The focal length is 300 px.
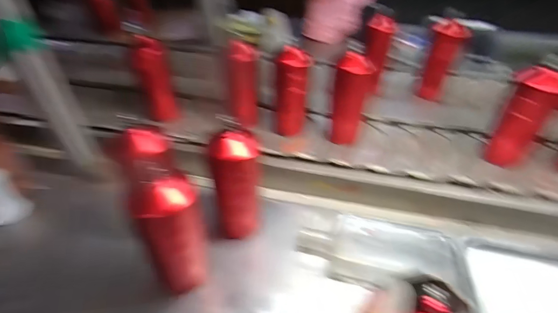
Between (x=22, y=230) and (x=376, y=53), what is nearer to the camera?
(x=22, y=230)

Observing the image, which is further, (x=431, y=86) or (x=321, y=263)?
(x=431, y=86)

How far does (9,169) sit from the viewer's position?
573 mm

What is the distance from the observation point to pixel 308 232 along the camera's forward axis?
500mm

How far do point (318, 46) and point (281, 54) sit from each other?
68.6 cm

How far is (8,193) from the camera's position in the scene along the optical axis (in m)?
0.57

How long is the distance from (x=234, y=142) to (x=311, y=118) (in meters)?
0.35

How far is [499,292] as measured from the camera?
43.9 centimetres

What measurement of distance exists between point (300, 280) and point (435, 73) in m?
0.62

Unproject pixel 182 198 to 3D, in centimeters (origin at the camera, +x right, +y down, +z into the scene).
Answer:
(-11.6, 5.1, 36.7)

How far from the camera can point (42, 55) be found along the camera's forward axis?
502mm

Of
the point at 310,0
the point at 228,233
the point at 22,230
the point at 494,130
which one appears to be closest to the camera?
the point at 228,233

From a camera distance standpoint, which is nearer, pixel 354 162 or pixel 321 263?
pixel 321 263

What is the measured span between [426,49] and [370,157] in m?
0.45

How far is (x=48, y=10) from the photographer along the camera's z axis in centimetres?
139.4

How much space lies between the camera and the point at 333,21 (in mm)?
1179

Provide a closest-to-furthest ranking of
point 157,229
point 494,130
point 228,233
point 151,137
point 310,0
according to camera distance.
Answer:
point 157,229 < point 151,137 < point 228,233 < point 494,130 < point 310,0

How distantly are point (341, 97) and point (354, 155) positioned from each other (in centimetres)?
12.6

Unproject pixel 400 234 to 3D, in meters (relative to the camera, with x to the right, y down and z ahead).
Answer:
(0.192, 0.123, 0.478)

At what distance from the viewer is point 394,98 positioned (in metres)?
0.87

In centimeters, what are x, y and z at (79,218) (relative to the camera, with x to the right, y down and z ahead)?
(-33.8, 10.6, 51.7)

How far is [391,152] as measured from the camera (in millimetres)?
664

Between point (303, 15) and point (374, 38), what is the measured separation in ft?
1.72
